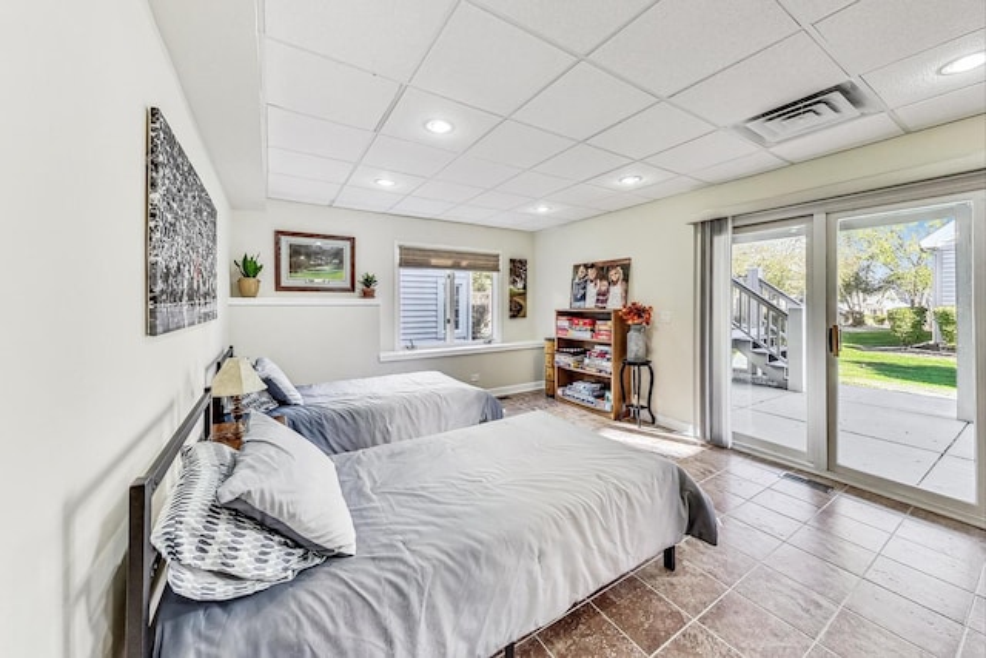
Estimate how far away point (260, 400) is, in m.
2.822
